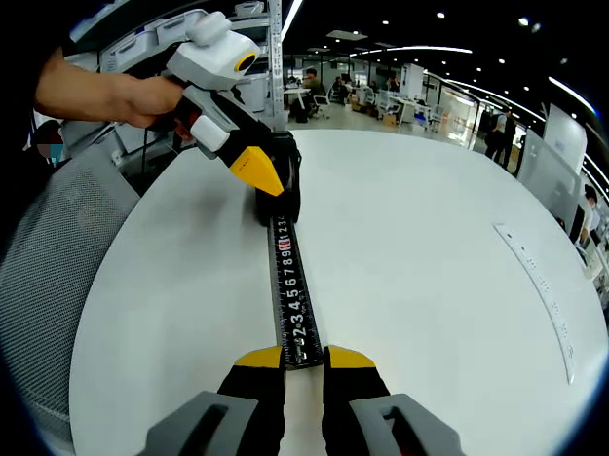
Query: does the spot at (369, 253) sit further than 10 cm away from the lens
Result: yes
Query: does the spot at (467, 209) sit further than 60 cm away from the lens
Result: no
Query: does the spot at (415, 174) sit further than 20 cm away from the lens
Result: yes
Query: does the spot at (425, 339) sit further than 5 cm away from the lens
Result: yes
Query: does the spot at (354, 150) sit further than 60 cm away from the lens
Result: no
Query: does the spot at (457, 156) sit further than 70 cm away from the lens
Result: no
